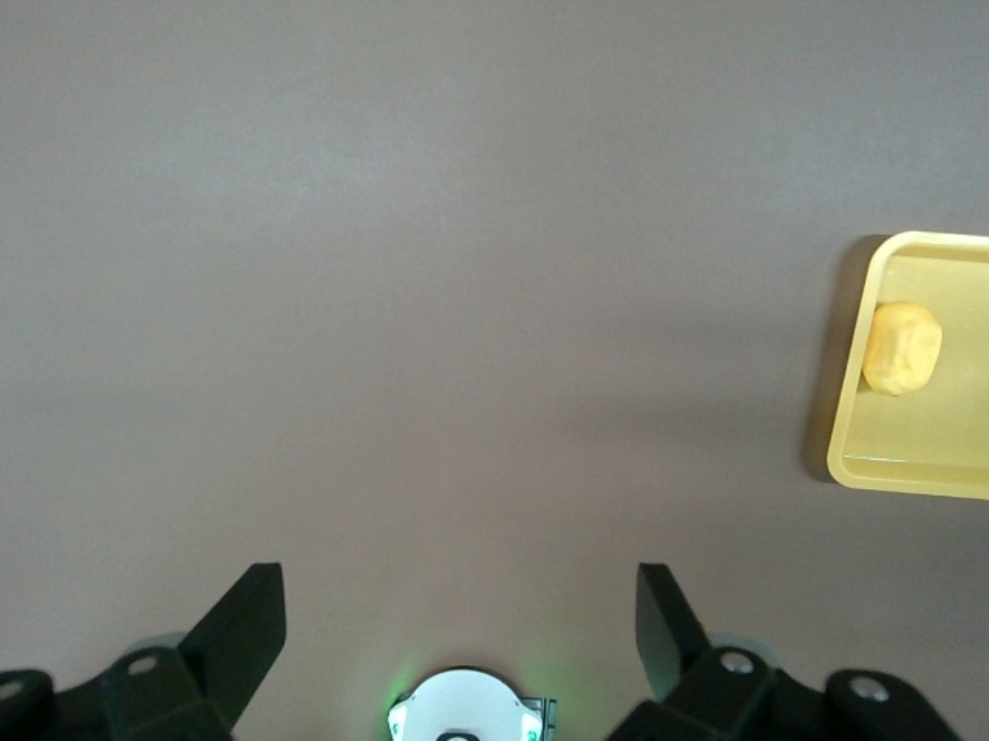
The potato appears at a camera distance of 57 cm.
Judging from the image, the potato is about 9 cm long.
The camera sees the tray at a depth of 63 cm.
